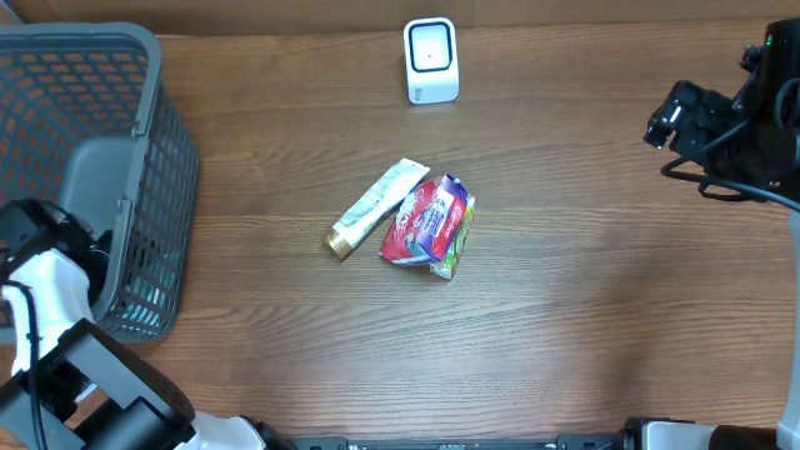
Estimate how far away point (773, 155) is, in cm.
40.6
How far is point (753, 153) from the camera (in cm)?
46.8
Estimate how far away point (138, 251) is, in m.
0.779
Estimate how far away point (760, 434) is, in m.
0.444
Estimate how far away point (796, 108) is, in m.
0.418
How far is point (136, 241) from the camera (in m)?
0.800
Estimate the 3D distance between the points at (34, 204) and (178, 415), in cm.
39.2
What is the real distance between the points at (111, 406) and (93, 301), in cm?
36.4
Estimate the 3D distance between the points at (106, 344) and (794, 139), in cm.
52.5
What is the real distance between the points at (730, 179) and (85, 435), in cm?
61.3
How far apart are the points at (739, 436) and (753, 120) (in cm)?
26.3
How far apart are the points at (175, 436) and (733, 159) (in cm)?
53.5
